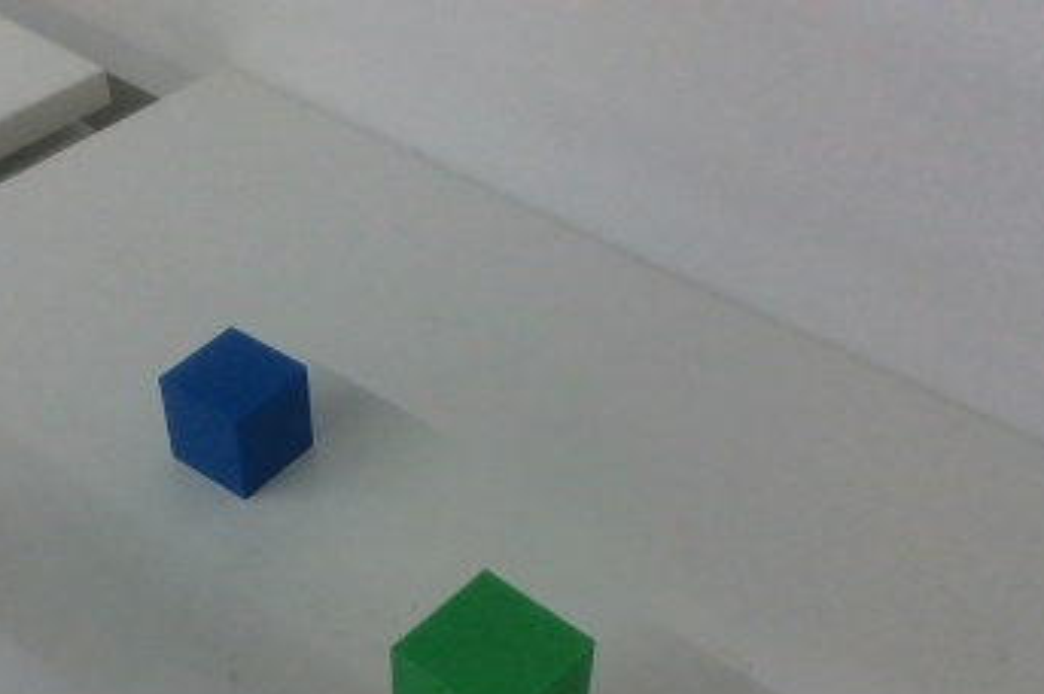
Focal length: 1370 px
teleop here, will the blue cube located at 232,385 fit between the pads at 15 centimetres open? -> Yes
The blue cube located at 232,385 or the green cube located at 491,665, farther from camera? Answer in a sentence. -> Of the blue cube located at 232,385 and the green cube located at 491,665, the more remote from the camera is the blue cube.
